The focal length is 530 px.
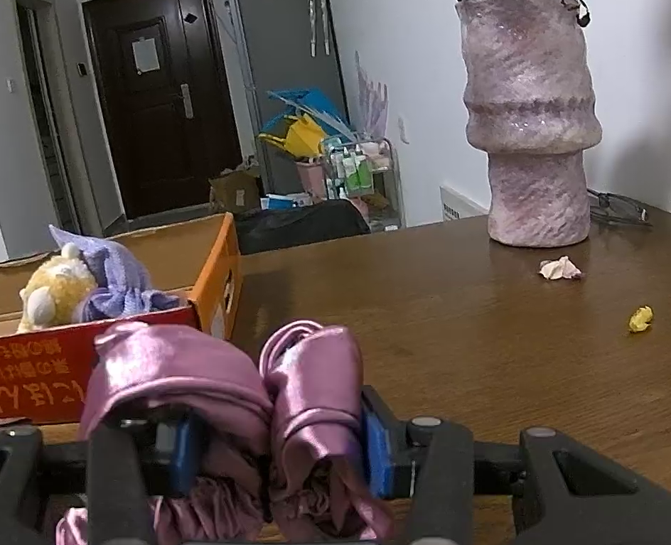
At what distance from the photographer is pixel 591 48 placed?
615 millimetres

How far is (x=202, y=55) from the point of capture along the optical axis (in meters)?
4.306

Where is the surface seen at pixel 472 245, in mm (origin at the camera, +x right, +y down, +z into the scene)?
(137, -27, 518)

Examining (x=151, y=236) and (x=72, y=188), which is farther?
(x=72, y=188)

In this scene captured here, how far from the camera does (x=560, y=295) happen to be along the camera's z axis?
1.271 ft

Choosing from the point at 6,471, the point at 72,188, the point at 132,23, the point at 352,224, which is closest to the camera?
the point at 6,471

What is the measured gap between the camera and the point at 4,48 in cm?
257.8

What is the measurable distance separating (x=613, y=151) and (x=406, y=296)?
1.376 feet

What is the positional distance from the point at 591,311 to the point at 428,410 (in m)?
0.160

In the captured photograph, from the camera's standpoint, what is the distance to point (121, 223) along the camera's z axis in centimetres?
442.7

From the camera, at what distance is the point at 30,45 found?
3082 millimetres

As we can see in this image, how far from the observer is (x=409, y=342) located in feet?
1.172

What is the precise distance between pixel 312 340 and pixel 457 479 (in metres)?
0.061

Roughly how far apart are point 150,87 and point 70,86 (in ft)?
2.875

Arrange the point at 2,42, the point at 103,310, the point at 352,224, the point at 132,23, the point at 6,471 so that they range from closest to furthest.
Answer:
the point at 6,471, the point at 103,310, the point at 352,224, the point at 2,42, the point at 132,23

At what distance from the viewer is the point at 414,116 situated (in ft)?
5.312

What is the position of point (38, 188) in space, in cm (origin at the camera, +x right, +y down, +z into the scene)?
(-188.9, -54.4, 297.8)

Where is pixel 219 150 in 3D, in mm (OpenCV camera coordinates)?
(-1030, -1106, 4616)

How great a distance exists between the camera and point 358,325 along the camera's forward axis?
39.2 centimetres

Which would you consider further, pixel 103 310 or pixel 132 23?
pixel 132 23

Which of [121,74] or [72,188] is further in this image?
[121,74]

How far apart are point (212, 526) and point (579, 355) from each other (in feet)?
0.868

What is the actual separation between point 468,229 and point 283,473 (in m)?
0.493
